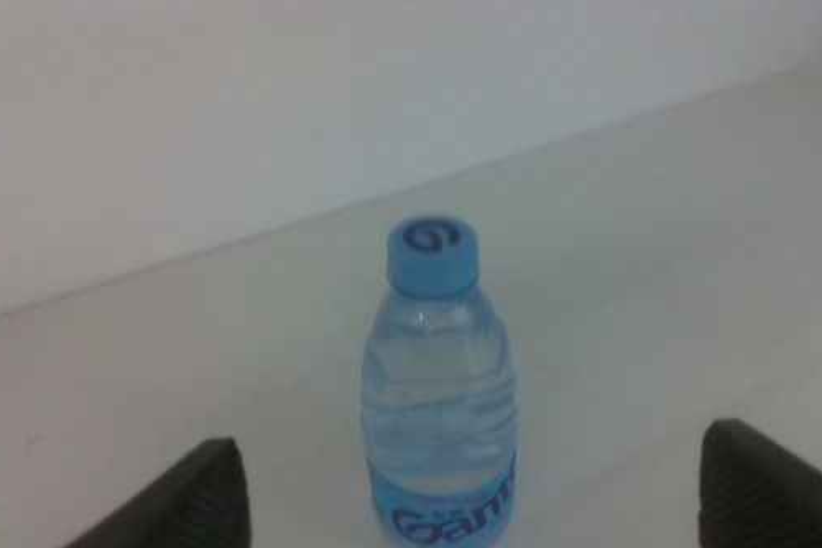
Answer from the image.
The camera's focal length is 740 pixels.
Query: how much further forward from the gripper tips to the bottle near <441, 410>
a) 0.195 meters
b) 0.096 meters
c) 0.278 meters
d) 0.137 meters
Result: d)
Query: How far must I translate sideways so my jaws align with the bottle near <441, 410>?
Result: Left 0.009 meters
